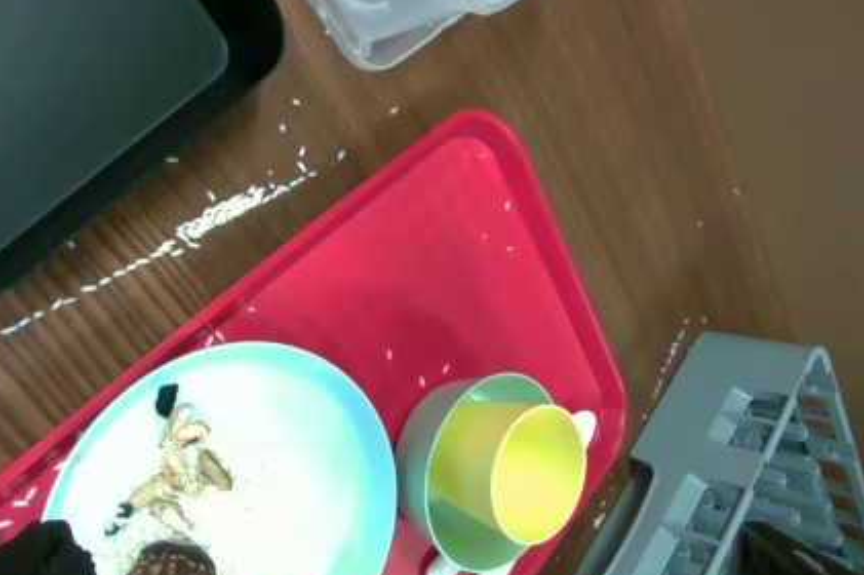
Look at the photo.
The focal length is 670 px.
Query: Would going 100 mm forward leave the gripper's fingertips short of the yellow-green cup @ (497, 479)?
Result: Yep
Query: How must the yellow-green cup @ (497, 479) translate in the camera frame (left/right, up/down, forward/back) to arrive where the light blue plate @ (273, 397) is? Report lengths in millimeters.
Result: 118 mm left, then 48 mm up, then 26 mm back
